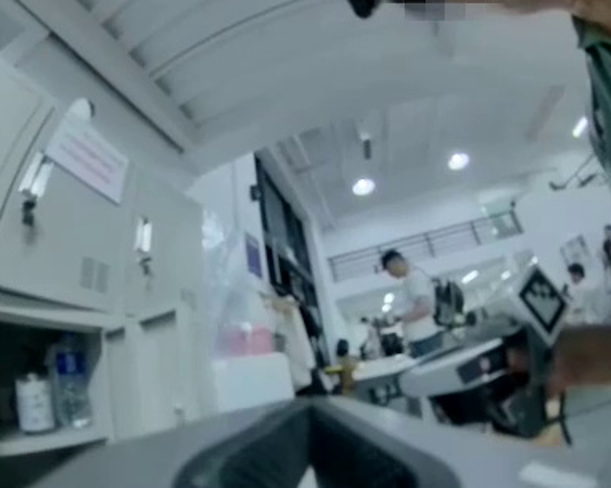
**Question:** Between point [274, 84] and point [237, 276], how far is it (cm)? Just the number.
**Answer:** 126.5

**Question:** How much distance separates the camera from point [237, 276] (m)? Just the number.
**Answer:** 1.173

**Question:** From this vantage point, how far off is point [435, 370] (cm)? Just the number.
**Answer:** 17.4

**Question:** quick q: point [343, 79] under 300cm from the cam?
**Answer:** Yes.

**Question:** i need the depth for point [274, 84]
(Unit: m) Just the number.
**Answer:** 1.480

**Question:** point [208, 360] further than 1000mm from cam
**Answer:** No.

